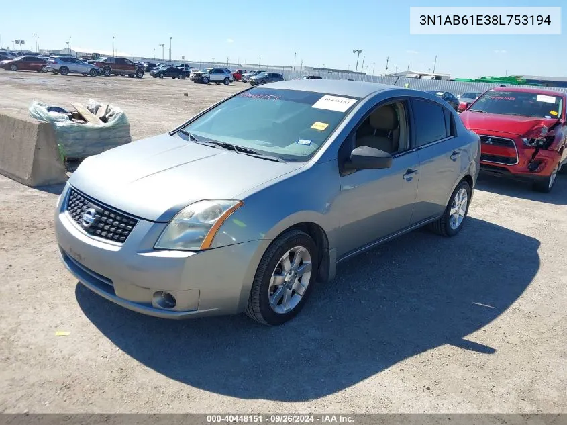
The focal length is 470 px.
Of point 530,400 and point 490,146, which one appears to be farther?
point 490,146

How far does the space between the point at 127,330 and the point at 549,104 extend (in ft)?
29.0

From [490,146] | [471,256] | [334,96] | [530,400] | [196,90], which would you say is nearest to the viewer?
[530,400]

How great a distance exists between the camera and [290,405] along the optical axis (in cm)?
273

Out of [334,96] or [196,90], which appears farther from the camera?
[196,90]

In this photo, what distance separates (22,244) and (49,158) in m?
2.24

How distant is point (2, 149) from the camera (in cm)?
694

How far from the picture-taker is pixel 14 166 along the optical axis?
6.64 metres

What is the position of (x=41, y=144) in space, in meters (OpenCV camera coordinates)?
(-3.25, -0.91, 6.32)

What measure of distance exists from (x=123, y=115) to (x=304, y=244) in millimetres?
5573

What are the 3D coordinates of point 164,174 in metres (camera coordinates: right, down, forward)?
(-0.85, -0.27, 3.37)

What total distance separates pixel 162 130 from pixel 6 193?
6439 mm

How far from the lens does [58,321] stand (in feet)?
11.0

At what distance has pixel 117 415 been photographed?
2547mm

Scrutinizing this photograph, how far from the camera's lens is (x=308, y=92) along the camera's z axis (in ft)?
14.6

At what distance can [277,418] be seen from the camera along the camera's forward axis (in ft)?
8.61

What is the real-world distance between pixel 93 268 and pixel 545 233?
5718mm

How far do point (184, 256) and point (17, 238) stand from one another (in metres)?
2.74

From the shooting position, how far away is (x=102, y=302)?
3621mm

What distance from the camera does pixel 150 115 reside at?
15664 millimetres

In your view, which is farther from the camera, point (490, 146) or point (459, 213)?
point (490, 146)

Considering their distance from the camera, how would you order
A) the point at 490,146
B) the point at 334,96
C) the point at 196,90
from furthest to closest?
the point at 196,90, the point at 490,146, the point at 334,96

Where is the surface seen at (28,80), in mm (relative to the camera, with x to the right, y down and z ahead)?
(-15911, -8207, 29328)
